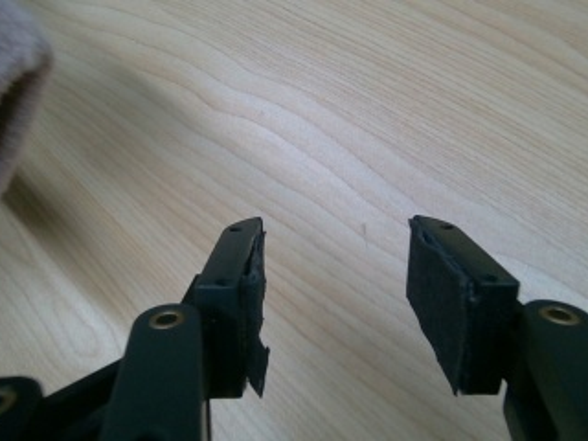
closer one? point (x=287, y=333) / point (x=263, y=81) point (x=287, y=333)
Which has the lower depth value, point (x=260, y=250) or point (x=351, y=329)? point (x=260, y=250)
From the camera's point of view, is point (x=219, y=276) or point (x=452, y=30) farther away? point (x=452, y=30)
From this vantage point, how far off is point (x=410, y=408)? roughly 13.5 centimeters
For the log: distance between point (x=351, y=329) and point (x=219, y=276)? roughly 8.7 centimeters
